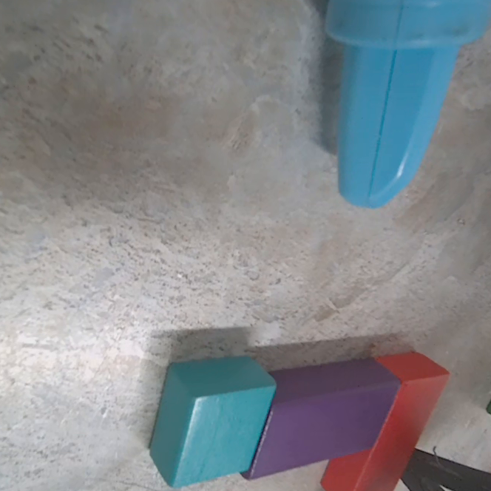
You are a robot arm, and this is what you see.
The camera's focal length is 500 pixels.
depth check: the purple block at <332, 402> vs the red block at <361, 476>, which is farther The more distant is the red block.
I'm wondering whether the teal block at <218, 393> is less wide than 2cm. Nope
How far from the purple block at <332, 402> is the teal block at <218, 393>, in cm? About 4.6cm apart.
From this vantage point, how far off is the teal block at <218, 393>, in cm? Somewhere near 13.2cm.
